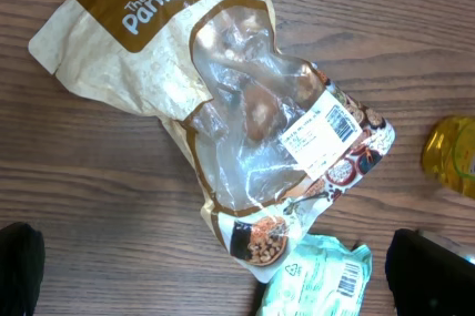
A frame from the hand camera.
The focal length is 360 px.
Please report the up or down distance, in the wrist camera image, between the gripper's pointing line and the mint-green pack.
Down 6.0in
The snack bag near (155, 43): lateral and vertical shift needed to align the TCP?
Left 1.2in, up 0.8in
The mint-green pack, left of the hand or right of it?
Right
